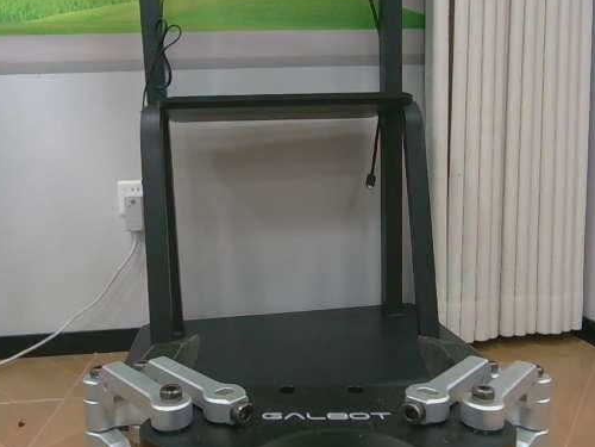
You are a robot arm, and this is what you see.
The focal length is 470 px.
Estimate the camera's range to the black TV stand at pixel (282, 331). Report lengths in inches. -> 41.3 inches
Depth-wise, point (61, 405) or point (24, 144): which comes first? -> point (61, 405)
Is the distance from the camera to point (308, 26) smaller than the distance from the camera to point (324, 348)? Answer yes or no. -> no
